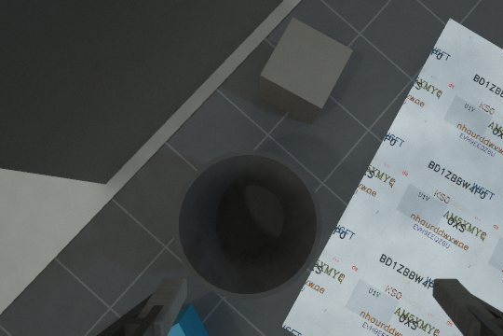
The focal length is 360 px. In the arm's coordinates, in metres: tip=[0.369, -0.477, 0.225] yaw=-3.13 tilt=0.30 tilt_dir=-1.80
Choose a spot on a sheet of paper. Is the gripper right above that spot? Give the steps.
Sheet of paper: at (459, 204)
Where the gripper would land: (281, 245)
Gap right in the picture ≈ 0.150 m
Gap up in the picture ≈ 0.029 m
Picture right, in the arm's axes = (cos(yaw), sin(yaw)) = (cos(-3.13), sin(-3.13)) = (-1.000, -0.012)
Picture up, in the arm's axes = (-sin(yaw), cos(yaw)) = (0.012, -1.000)
Move = gap right * picture right + gap up * picture up = 0.150 * (-1.000, -0.012) + 0.029 * (0.012, -1.000) = (-0.150, -0.031) m
Target = tip + move = (0.369, -0.477) + (-0.150, -0.031) = (0.219, -0.508) m
Length of the move = sqrt((-0.150)^2 + (-0.031)^2) = 0.153 m
Lined up (within 0.02 m)? 0.153 >= 0.02, so no
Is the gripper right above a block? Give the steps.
Block: at (303, 71)
Where the gripper would land: (281, 245)
Gap right in the picture ≈ 0.013 m
Gap up in the picture ≈ 0.121 m
Picture right, in the arm's axes = (cos(yaw), sin(yaw)) = (cos(-3.13), sin(-3.13)) = (-1.000, -0.012)
Picture up, in the arm's axes = (-sin(yaw), cos(yaw)) = (0.012, -1.000)
Move = gap right * picture right + gap up * picture up = 0.013 * (-1.000, -0.012) + 0.121 * (0.012, -1.000) = (-0.012, -0.121) m
Target = tip + move = (0.369, -0.477) + (-0.012, -0.121) = (0.357, -0.598) m
Length of the move = sqrt((-0.012)^2 + (-0.121)^2) = 0.122 m
Lined up (within 0.02 m)? 0.122 >= 0.02, so no
